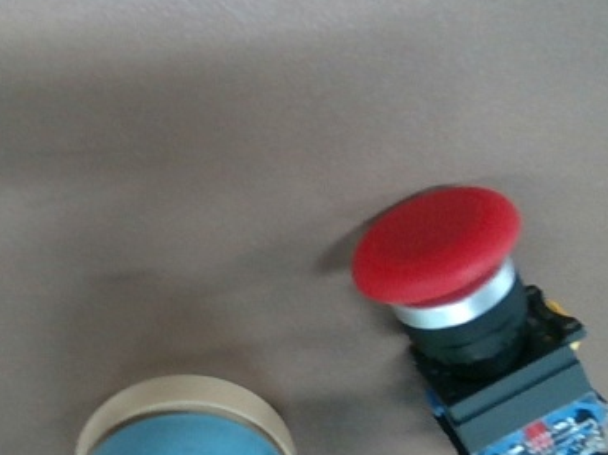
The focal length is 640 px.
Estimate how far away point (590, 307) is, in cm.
17.2
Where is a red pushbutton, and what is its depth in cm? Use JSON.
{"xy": [442, 242], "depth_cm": 13.6}
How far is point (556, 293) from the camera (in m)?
0.170
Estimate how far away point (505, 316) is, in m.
0.139
